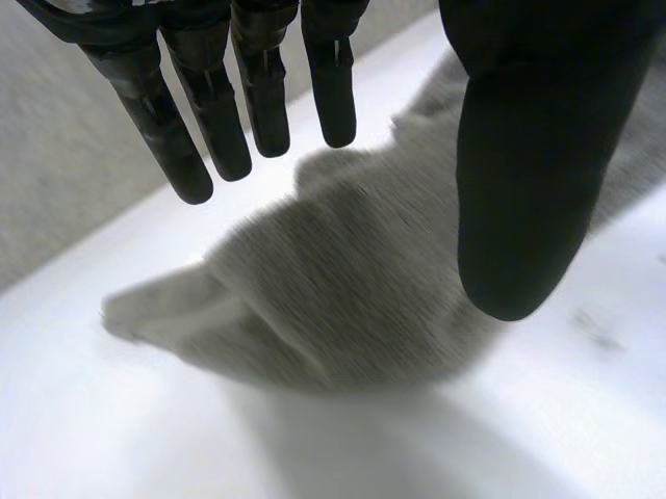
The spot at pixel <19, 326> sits 52.0 cm from the camera.
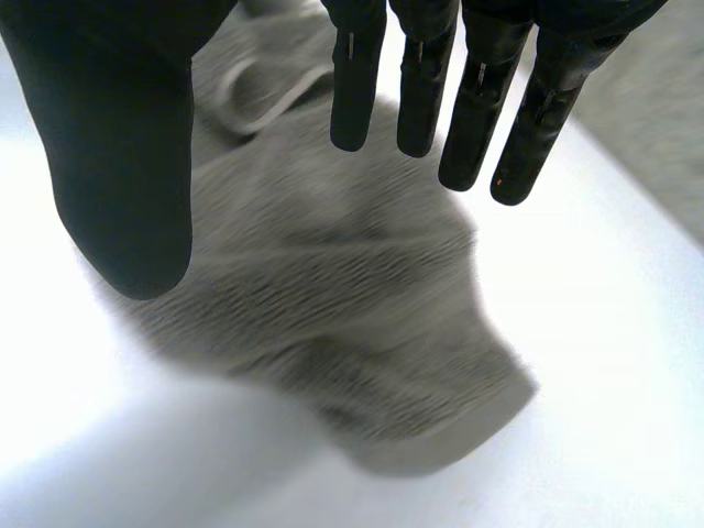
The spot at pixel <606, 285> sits 45.1 cm from the camera.
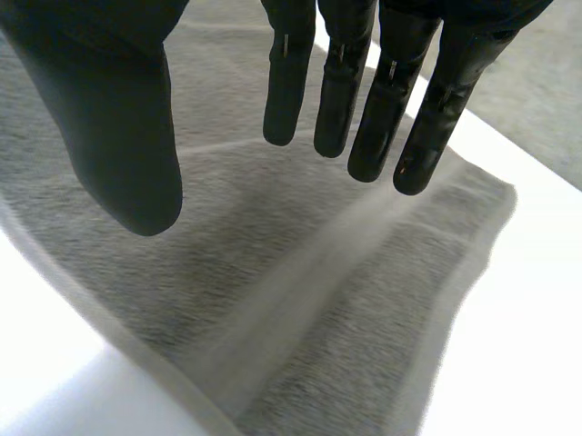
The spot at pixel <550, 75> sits 52.8 cm from the camera.
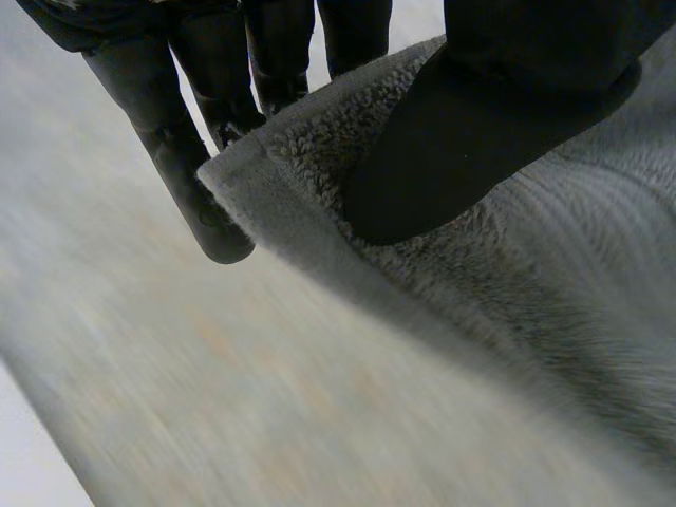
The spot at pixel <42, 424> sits 53.2 cm from the camera.
